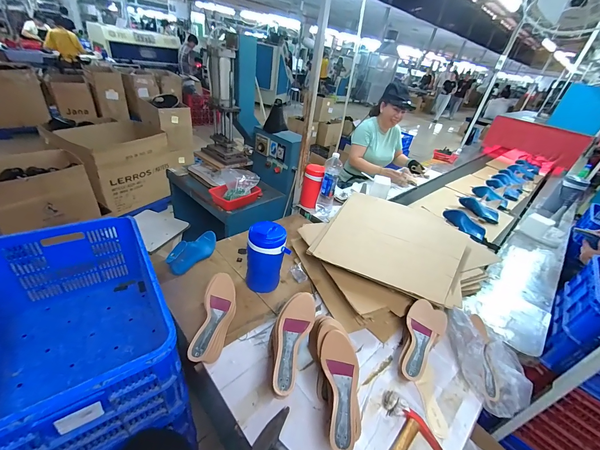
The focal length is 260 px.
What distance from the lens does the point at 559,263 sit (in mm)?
1405

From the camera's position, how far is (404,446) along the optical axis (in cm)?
59.7

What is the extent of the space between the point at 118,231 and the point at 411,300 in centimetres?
109.3

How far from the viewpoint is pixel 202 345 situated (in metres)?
0.695

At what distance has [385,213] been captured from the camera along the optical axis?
1.314 meters

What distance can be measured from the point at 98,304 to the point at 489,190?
98.23 inches

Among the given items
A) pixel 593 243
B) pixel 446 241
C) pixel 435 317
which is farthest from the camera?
pixel 593 243

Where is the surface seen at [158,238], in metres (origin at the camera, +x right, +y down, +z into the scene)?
(-0.738, 0.070, 1.382)

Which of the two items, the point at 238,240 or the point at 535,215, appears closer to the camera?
the point at 238,240

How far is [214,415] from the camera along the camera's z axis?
1286 millimetres

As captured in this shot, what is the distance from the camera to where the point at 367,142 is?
6.152 feet

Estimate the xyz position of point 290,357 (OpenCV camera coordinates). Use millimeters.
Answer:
(-23, 311, 618)

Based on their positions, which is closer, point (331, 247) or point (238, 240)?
point (331, 247)

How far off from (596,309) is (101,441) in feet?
4.808

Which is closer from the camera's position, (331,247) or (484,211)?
(331,247)

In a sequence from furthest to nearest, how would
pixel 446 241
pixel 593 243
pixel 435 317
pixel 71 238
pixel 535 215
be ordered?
pixel 535 215 > pixel 593 243 > pixel 446 241 > pixel 71 238 > pixel 435 317

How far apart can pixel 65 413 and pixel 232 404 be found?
13.08 inches

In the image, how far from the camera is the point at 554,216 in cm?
180.3

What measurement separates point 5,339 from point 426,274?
134.5 cm

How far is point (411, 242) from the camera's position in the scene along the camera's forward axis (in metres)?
1.147

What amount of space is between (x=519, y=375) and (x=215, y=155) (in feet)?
4.931

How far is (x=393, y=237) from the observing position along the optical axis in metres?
1.173

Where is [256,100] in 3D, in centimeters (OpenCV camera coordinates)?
(-24.6, -70.5, 149.3)
